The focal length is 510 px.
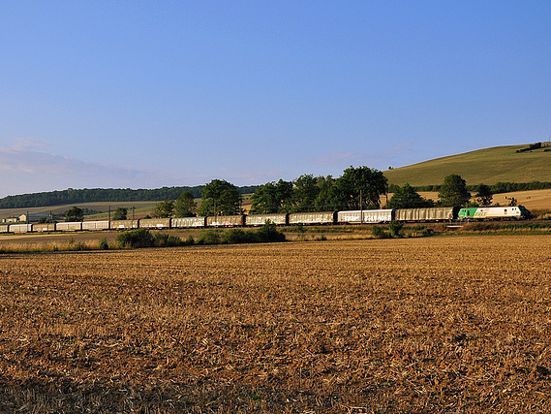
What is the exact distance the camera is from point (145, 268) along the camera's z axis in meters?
26.8

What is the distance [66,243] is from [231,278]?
120ft

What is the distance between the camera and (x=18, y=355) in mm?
9112

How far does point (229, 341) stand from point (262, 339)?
652 mm

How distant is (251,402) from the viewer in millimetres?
6833

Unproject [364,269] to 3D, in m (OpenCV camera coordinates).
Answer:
(4.27, 2.98, 24.82)

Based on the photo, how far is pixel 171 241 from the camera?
5473 cm

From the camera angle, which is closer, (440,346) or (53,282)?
(440,346)

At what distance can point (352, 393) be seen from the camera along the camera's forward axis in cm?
722

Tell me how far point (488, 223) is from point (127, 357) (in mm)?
71367

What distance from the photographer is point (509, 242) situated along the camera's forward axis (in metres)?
46.2

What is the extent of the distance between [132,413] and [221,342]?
3704mm

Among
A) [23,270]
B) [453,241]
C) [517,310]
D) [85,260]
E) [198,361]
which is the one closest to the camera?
[198,361]

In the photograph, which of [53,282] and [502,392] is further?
[53,282]

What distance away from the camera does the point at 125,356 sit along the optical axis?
9.11 m

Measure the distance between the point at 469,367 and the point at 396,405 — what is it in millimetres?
2180

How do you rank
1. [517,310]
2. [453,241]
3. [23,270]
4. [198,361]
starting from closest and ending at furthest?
1. [198,361]
2. [517,310]
3. [23,270]
4. [453,241]

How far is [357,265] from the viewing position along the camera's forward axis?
27.2m

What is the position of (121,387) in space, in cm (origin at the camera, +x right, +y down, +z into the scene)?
(-224, 262, 744)

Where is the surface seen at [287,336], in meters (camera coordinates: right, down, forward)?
(0.23, 2.64, 10.47)

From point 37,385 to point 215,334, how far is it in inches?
155

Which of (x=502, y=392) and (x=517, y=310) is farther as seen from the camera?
(x=517, y=310)

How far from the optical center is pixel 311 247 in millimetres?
45814
